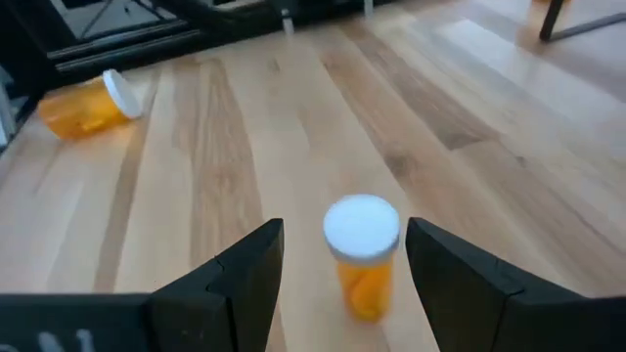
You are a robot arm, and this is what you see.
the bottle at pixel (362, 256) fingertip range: 1 cm
